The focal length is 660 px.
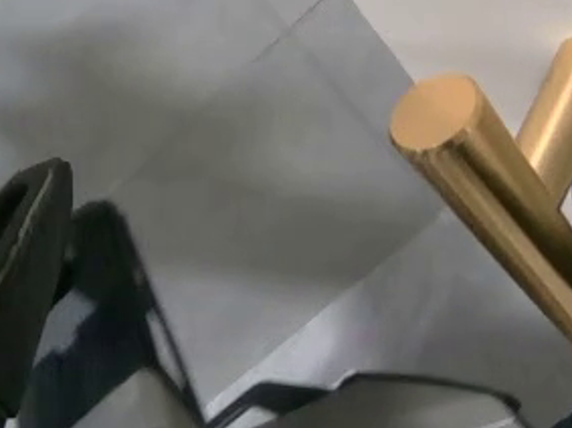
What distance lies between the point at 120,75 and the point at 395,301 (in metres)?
0.486

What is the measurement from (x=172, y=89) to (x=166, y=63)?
32 mm

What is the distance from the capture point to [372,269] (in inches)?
37.96

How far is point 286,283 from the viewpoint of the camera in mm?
935

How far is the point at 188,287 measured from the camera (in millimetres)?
893

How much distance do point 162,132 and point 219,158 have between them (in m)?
0.074

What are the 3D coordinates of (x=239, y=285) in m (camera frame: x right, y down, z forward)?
(-0.065, 0.098, 0.914)

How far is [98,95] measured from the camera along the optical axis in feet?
2.177

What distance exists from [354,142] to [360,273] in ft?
0.799

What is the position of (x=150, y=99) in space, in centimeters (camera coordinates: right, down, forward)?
(-14.2, -11.9, 68.4)

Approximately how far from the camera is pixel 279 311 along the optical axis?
98.2cm

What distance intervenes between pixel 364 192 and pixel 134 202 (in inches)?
11.40

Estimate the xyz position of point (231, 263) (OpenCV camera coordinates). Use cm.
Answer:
(-7.3, 6.5, 87.5)

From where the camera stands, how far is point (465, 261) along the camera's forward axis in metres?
0.875

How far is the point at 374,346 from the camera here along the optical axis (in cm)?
91.0

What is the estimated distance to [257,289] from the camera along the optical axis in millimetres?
931

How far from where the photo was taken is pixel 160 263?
0.857 metres
